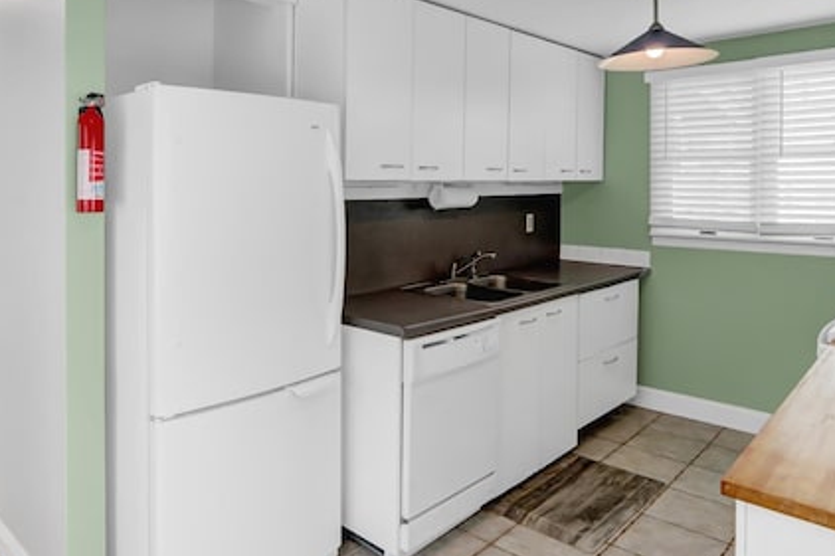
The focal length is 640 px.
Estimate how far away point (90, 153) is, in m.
1.979
